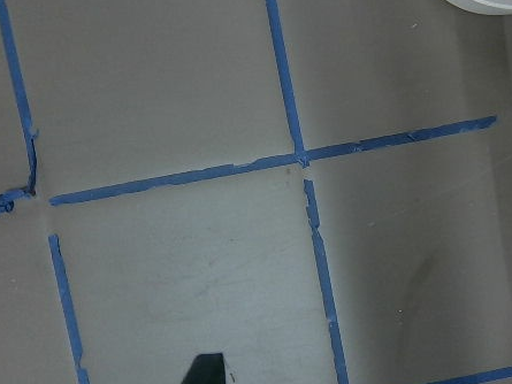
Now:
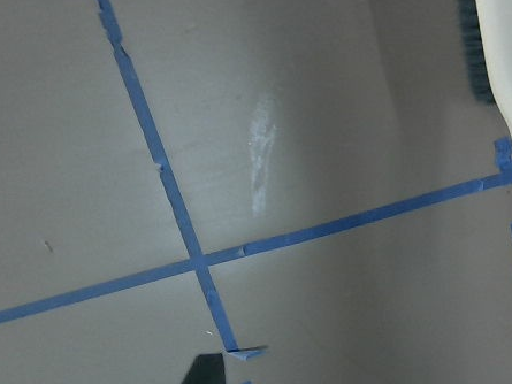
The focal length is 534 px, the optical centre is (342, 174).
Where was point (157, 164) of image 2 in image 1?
[328, 320]
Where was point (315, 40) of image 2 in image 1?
[458, 240]
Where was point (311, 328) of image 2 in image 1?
out of view
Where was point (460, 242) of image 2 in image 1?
out of view
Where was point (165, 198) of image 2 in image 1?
[329, 347]
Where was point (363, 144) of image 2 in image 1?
[485, 319]
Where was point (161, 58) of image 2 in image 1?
[345, 242]
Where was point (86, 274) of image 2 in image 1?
out of view
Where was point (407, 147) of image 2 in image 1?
out of view
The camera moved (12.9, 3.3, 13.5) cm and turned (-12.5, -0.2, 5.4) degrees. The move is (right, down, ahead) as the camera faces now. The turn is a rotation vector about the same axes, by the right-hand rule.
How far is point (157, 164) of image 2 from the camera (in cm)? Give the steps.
In image 1: (328, 320)
Lens distortion: small
With the camera's turn undone = (328, 320) rotated by (12.5, 0.2, -5.4) degrees = (338, 201)
Shift in x = 338 − 157 = 181 px
Pixels from centre = 338 − 342 = -4 px
Depth = (focal length × move right − pixels from centre × move ahead) / shift = (534 × 12.9 − (-4) × 13.5) / 181 = (6888.6 − (-54)) / 181 = 6942.6 / 181 = 38.4 cm
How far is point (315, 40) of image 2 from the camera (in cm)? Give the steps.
In image 1: (458, 240)
Lens distortion: small
With the camera's turn undone = (458, 240) rotated by (12.5, 0.2, -5.4) degrees = (460, 112)
Shift in x = 460 − 315 = 145 px
Pixels from centre = 460 − 342 = 118 px
Depth = (focal length × move right − pixels from centre × move ahead) / shift = (534 × 12.9 − 118 × 13.5) / 145 = (6888.6 − 1593) / 145 = 5295.6 / 145 = 36.5 cm
